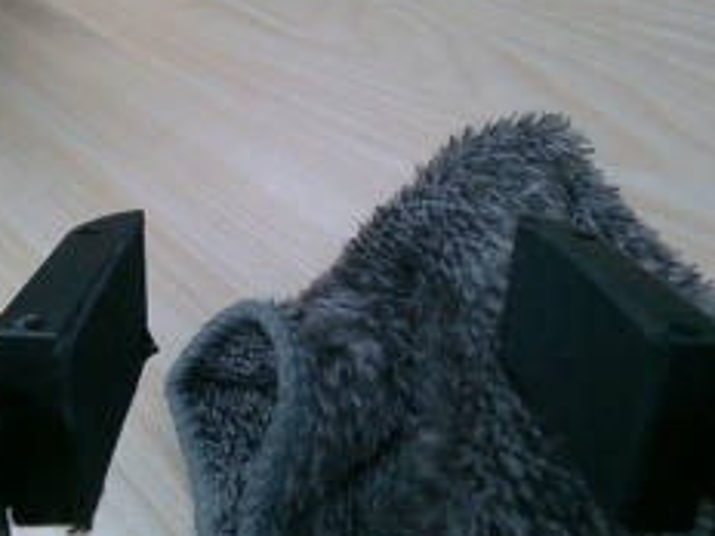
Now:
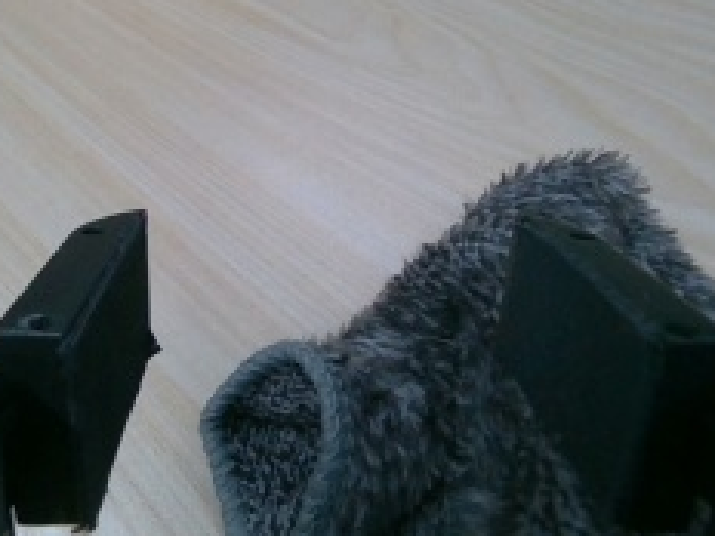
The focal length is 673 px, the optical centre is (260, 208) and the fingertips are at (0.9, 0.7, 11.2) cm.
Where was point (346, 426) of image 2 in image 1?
[302, 376]
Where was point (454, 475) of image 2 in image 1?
[411, 426]
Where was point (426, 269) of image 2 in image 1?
[380, 230]
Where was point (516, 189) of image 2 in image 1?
[463, 150]
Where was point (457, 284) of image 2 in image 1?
[409, 242]
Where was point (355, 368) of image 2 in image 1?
[312, 323]
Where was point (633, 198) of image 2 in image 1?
[576, 158]
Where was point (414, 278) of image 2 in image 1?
[369, 240]
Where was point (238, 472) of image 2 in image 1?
[204, 434]
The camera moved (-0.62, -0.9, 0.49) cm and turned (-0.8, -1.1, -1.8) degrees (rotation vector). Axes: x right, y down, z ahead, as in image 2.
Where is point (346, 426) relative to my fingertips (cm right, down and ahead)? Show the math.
Match in image 1: (302, 376)
Lens distortion: small
With the camera's turn undone = (302, 376) rotated by (0.8, 1.1, 1.8) degrees = (310, 368)
Disparity in y = 368 − 426 = -58 px
Pixels from centre = 368 − 208 = 160 px
Depth = (focal length × move down − pixels from centre × move ahead) / disparity = (673 × (-0.9) − 160 × 0.49) / (-58) = (-605.7 − 78.4) / (-58) = -684.1 / (-58) = 11.8 cm
Right of the camera = (x − centre x) × depth / focal length = (346 − 260) × 11.8 / 673 = 1.5 cm
Down from the camera = (y − centre y) × depth / focal length = (426 − 208) × 11.8 / 673 = 3.8 cm
Offset = (right, down, depth) − fingertips = (1.5, 3.8, 11.8) − (0.9, 0.7, 11.2) = (0.6, 3.1, 0.6) cm
Between the fingers? no
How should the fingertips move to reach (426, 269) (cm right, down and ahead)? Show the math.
Match in image 1: (380, 230)
Lens distortion: small
With the camera's turn undone = (380, 230) rotated by (0.8, 1.1, 1.8) degrees = (393, 225)
Disparity in y = 225 − 269 = -44 px
Pixels from centre = 225 − 208 = 17 px
Depth = (focal length × move down − pixels from centre × move ahead) / disparity = (673 × (-0.9) − 17 × 0.49) / (-44) = (-605.7 − 8.33) / (-44) = -614.03 / (-44) = 14.0 cm
Right of the camera = (x − centre x) × depth / focal length = (426 − 260) × 14.0 / 673 = 3.5 cm
Down from the camera = (y − centre y) × depth / focal length = (269 − 208) × 14.0 / 673 = 1.3 cm
Offset = (right, down, depth) − fingertips = (3.5, 1.3, 14.0) − (0.9, 0.7, 11.2) = (2.6, 0.6, 2.8) cm
Between the fingers? no
